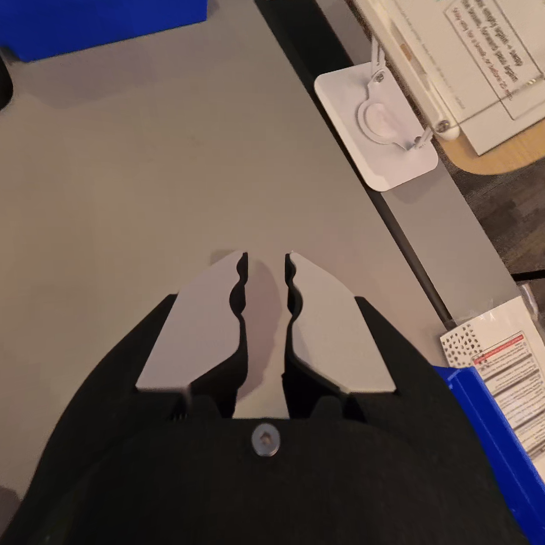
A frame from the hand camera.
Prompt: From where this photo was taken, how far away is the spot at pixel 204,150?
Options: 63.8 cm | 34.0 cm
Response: 34.0 cm

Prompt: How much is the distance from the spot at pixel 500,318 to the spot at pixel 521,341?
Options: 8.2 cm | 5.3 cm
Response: 5.3 cm

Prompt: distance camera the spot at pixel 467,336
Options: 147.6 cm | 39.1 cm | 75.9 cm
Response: 39.1 cm

